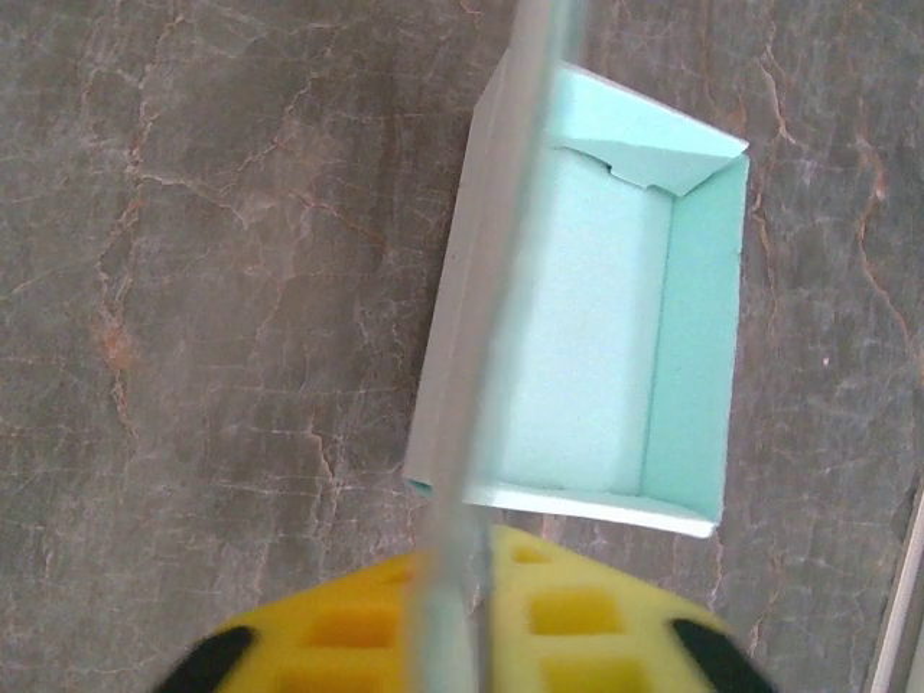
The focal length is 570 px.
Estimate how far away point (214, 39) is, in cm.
21.1
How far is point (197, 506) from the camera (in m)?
0.198
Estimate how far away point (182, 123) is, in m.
0.206
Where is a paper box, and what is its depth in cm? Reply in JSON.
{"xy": [585, 318], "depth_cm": 23.2}
